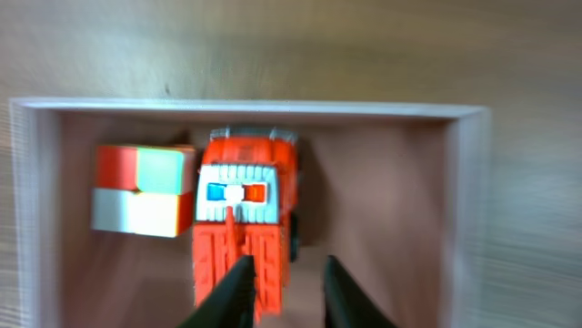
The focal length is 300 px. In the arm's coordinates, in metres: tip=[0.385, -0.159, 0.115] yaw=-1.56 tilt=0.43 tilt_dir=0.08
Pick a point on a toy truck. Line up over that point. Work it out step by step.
Toy truck: at (245, 224)
Spot straight below the gripper: (295, 205)
Error right in the image ≈ -0.023 m
Error up in the image ≈ 0.002 m
Image right, in the arm's axes = (cos(yaw), sin(yaw)) = (cos(-1.56), sin(-1.56)) = (0.011, -1.000)
Image up, in the arm's axes = (-sin(yaw), cos(yaw)) = (1.000, 0.011)
Move = error right × image right + error up × image up = -0.023 × (0.011, -1.000) + 0.002 × (1.000, 0.011) = (0.002, 0.023) m
New position = tip + move = (0.385, -0.159) + (0.002, 0.023) = (0.387, -0.136) m
Distance to move = √(0.002² + 0.023²) = 0.023 m
Lined up already (within 0.02 m)? 0.023 ≥ 0.02, so no
